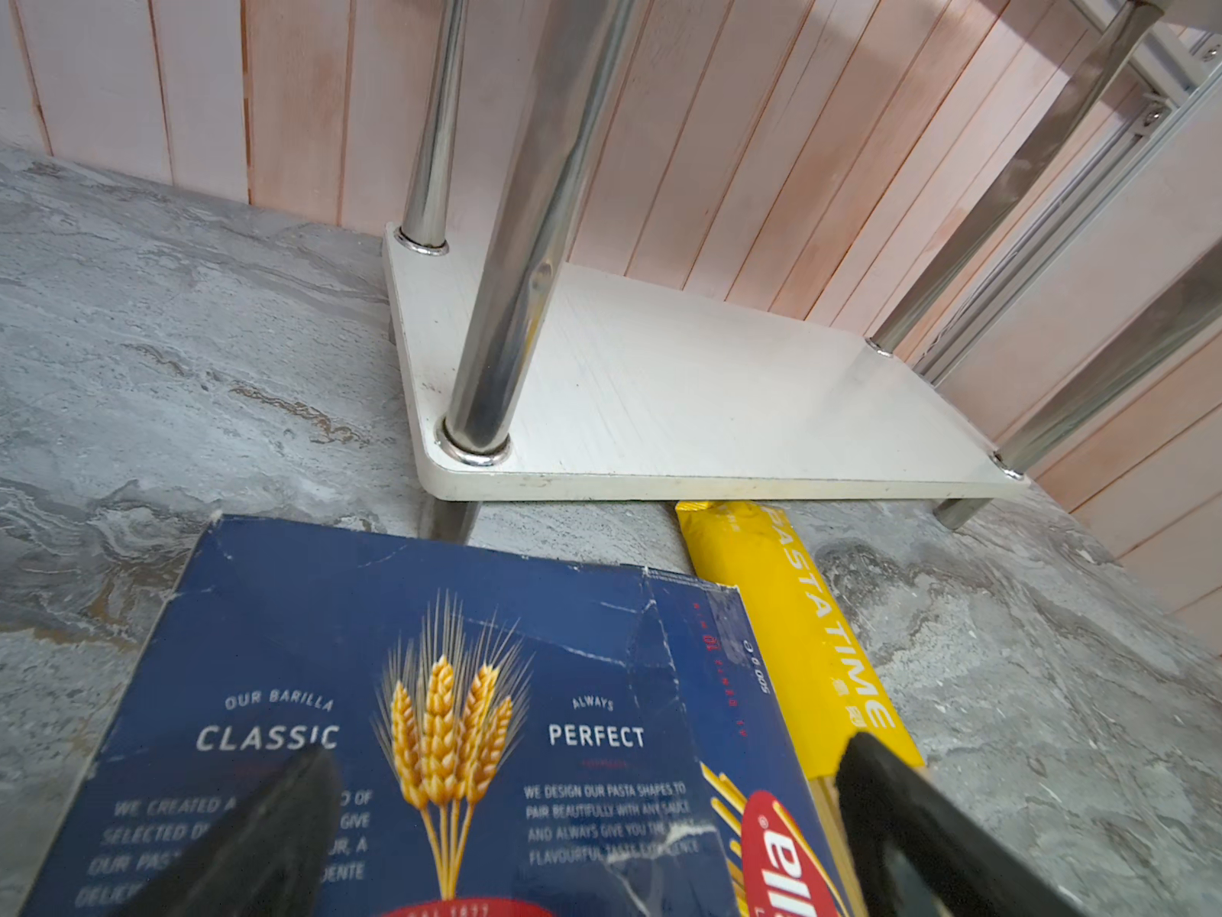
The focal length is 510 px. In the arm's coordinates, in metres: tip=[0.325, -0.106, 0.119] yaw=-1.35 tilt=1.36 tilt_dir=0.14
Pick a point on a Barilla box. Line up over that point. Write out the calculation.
Barilla box: pixel (542, 711)
Where the gripper would land: (535, 825)
Offset right in the picture ≈ 0.000 m
Offset up in the picture ≈ 0.025 m
Picture right, in the arm's axes = (cos(yaw), sin(yaw)) = (cos(-1.35), sin(-1.35)) = (0.219, -0.976)
Picture up, in the arm's axes = (-sin(yaw), cos(yaw)) = (0.976, 0.219)
Move = offset right × picture right + offset up × picture up = 0.000 × (0.219, -0.976) + 0.025 × (0.976, 0.219) = (0.024, 0.005) m
Goal = tip + move = (0.325, -0.106) + (0.024, 0.005) = (0.349, -0.101) m
Distance to move = √(0.024² + 0.005²) = 0.025 m
Already lined up (within 0.02 m)? 0.025 ≥ 0.02, so no
